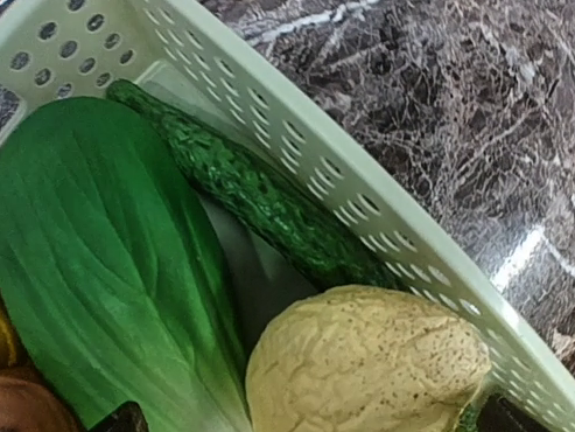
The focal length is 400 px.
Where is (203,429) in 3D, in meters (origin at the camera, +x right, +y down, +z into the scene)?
(-0.029, 0.073, 0.123)

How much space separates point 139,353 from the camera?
0.119m

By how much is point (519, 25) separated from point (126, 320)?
0.801ft

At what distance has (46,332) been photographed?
11.8 centimetres

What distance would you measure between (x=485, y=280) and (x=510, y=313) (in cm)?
1.3

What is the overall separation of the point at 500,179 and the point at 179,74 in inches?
6.63

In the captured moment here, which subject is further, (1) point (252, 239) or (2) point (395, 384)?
(1) point (252, 239)

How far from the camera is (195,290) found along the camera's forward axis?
0.132m

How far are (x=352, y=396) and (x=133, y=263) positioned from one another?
0.256 ft

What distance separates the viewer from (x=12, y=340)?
13.0cm

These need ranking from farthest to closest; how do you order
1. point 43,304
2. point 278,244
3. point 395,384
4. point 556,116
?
point 556,116 > point 278,244 > point 43,304 > point 395,384

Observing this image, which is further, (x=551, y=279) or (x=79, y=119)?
(x=551, y=279)

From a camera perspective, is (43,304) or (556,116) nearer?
(43,304)

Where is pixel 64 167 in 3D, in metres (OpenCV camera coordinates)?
(-0.075, -0.016, 0.121)

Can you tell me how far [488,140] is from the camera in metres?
0.183

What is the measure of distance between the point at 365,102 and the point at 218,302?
11.5 cm

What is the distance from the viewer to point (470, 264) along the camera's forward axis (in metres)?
0.099

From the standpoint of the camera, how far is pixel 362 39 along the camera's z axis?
7.34 inches

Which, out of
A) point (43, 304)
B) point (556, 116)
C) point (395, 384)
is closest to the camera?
point (395, 384)

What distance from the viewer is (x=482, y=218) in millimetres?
181

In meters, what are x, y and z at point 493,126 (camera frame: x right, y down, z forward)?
(0.106, -0.046, 0.183)

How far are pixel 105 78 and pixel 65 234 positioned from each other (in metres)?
0.080

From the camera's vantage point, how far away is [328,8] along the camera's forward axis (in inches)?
7.38
